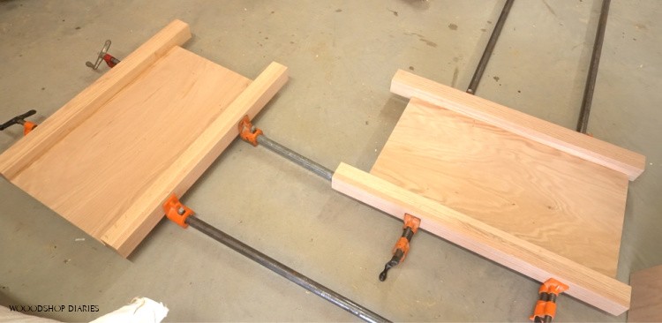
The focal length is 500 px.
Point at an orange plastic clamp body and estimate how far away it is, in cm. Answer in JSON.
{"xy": [404, 240], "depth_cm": 109.1}
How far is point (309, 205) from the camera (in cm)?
122.8
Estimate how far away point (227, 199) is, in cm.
123.3
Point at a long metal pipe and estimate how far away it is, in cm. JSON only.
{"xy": [296, 157], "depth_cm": 123.7}
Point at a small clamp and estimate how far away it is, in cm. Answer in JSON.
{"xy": [402, 244], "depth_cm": 108.4}
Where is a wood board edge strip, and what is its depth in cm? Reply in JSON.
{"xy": [485, 240], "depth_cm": 106.4}
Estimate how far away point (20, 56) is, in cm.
149.0
